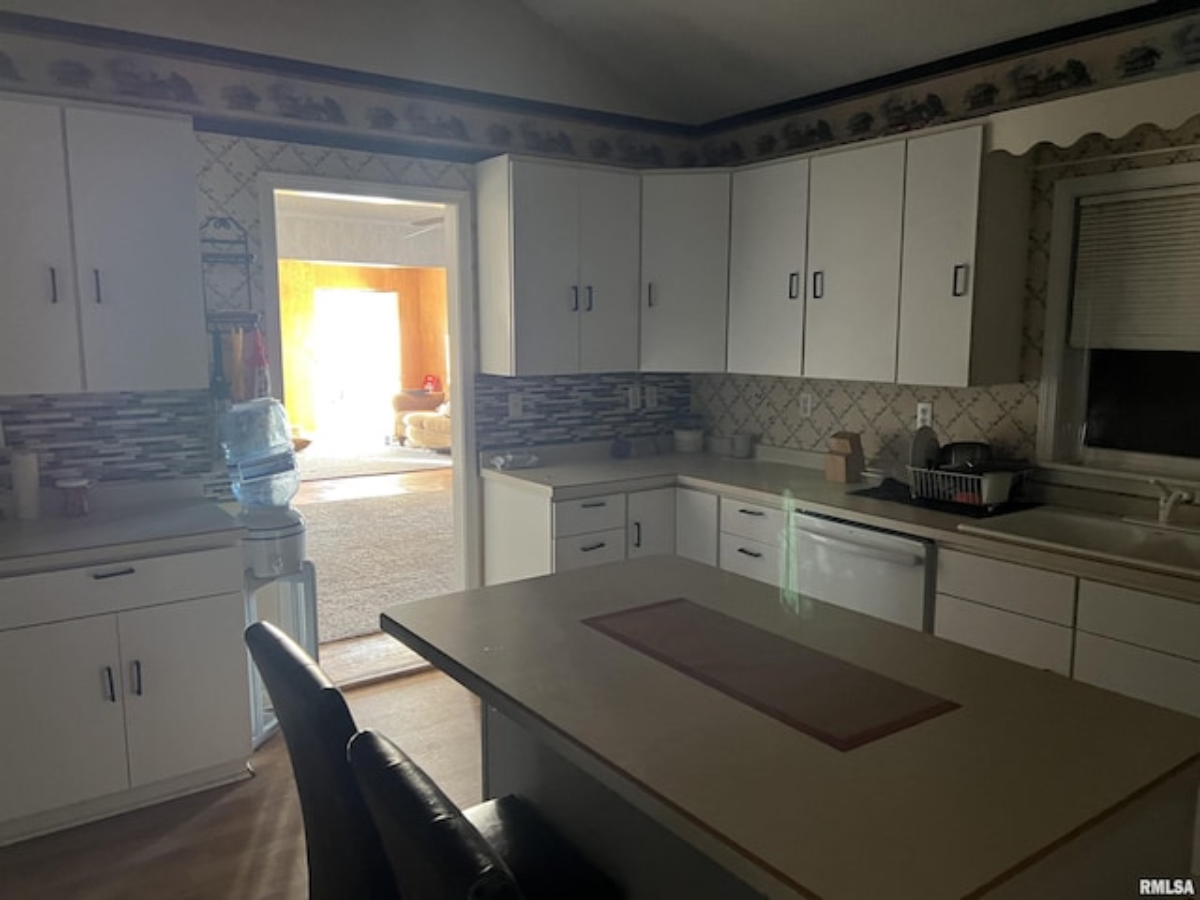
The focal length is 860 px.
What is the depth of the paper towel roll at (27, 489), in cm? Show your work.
Edges: (26, 450), (25, 520)
True size ≈ 23.4 cm
Size in the image = √((26 - 25)² + (520 - 450)²) = 70 px
Distance = focal length · true size / size in the image = 860 · 23.4 / 70 = 287.5 cm
